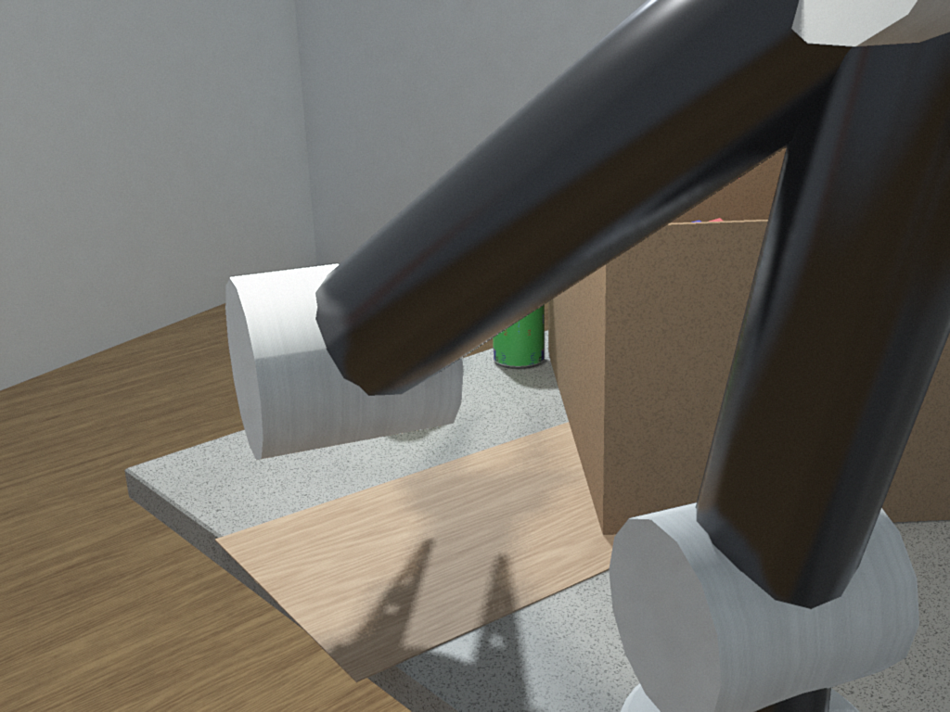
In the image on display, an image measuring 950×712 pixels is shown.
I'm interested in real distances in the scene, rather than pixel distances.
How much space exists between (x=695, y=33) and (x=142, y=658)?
196.6 cm

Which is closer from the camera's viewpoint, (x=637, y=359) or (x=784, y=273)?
(x=784, y=273)

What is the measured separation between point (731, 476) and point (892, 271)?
0.109 meters

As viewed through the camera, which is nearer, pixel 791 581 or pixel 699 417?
pixel 791 581

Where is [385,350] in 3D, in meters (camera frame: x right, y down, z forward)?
(-0.040, -0.002, 0.462)

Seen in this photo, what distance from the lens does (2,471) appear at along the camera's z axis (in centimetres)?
285.1

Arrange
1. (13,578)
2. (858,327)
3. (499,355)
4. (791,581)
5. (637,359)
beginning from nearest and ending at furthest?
(858,327) → (791,581) → (637,359) → (499,355) → (13,578)

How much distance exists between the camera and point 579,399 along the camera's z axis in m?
0.833

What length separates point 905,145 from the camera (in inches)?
12.18

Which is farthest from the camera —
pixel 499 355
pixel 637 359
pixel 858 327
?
pixel 499 355

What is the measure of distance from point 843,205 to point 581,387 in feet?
1.632

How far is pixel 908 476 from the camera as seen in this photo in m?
0.721

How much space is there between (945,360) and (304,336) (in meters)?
0.448

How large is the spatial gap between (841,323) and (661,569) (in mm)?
144

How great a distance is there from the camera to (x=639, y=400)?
69.5cm

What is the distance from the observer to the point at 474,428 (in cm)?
91.4

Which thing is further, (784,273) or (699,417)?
(699,417)

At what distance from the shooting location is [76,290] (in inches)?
144.20

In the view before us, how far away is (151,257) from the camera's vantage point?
3949 mm

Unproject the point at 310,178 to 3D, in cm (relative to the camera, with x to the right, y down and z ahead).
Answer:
(-74.8, -80.7, 471.6)

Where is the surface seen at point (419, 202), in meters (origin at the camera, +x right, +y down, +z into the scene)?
(-0.023, -0.065, 0.437)

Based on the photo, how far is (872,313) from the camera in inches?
13.37

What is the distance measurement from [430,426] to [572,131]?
205 mm
